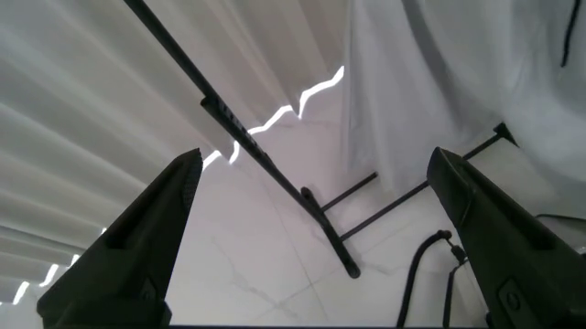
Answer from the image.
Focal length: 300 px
Estimate the extra distance from the camera to the point at (267, 96) compared with the point at (62, 110).
Roughly 0.35 m.
Estimate the extra distance from the camera to the point at (211, 196) compared with the point at (82, 107).
Roughly 0.31 m.
Estimate the extra distance from the camera to the point at (205, 281) compared with the point at (186, 19).
Roughly 0.16 m.
So how far away from us is the point at (25, 265) in this picture?
Roughly 1.45 m.
